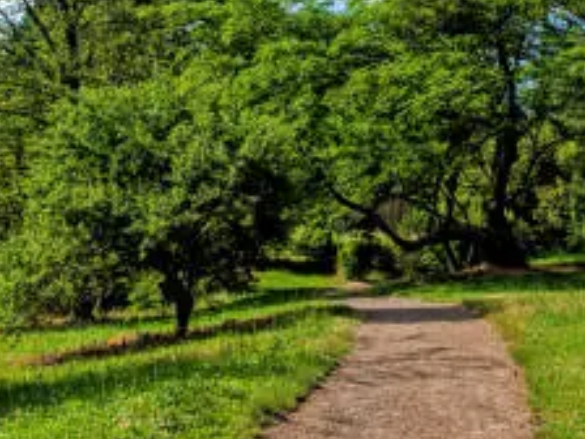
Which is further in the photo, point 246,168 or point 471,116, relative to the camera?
point 471,116

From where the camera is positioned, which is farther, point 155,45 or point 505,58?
point 155,45

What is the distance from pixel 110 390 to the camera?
10.2 m

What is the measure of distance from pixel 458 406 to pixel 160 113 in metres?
9.09

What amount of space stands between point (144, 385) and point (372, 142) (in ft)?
43.4

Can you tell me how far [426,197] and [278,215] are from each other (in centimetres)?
1042

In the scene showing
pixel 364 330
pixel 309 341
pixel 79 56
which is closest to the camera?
pixel 309 341

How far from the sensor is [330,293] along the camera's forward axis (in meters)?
25.3

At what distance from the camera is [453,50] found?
69.6 ft

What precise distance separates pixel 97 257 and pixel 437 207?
584 inches

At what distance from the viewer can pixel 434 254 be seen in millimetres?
32983

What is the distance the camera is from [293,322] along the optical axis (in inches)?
647

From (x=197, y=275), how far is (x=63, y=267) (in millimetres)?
2526

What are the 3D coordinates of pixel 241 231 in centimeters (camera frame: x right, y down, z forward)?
(-98, 19, 1618)

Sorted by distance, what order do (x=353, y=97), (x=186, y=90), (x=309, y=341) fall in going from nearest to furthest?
(x=309, y=341)
(x=186, y=90)
(x=353, y=97)

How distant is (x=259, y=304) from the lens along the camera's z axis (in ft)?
78.8

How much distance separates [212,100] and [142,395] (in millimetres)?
9620

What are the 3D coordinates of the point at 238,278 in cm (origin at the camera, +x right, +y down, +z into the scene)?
(-104, 112, 1647)

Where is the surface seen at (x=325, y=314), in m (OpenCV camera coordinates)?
(0.73, 1.97, 17.48)

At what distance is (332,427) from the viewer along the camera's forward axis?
28.1 feet

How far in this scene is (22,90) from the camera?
27.3m

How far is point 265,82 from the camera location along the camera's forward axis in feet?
75.4

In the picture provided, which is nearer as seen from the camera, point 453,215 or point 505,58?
point 505,58
